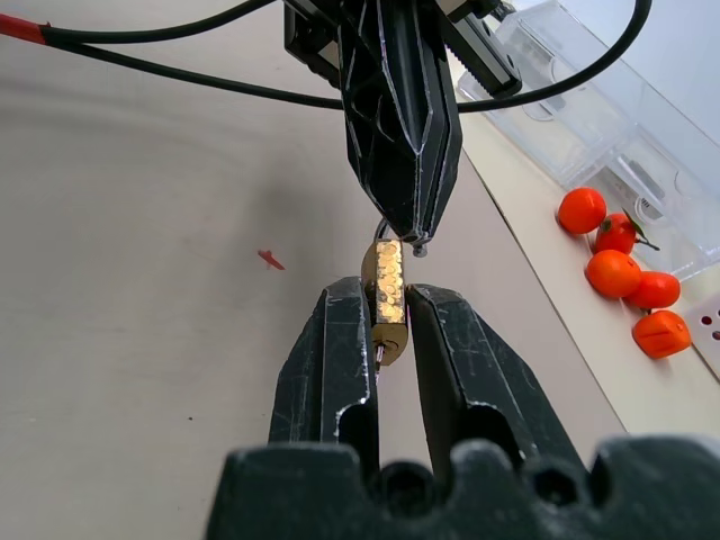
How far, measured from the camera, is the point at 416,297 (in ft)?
0.30

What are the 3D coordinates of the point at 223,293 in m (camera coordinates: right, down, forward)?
(-0.058, 0.011, 0.194)

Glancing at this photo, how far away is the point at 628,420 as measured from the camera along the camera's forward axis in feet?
0.94

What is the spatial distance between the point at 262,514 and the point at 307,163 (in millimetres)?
243

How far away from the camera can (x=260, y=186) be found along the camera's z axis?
0.792 ft

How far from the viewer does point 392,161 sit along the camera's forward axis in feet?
0.40

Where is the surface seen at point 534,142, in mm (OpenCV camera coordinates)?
(180, -126, 446)

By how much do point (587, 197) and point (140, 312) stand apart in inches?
14.23

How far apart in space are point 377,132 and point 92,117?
6.49 inches

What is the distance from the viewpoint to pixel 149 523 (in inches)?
5.37

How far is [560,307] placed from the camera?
32.3 cm

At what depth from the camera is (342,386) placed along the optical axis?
6.3 cm

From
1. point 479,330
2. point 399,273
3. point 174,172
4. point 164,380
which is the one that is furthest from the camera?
point 174,172

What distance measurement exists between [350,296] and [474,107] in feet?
0.56

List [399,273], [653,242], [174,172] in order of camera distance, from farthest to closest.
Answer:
[653,242] > [174,172] > [399,273]

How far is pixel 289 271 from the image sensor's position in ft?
0.72

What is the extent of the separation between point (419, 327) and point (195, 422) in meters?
0.11

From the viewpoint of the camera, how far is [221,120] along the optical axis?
0.26 m

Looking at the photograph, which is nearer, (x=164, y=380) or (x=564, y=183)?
(x=164, y=380)

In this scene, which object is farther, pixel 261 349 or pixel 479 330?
pixel 261 349

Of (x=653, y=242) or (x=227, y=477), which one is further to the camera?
(x=653, y=242)

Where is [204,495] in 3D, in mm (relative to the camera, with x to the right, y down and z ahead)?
(-51, 77, 148)

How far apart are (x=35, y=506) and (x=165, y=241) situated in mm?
106
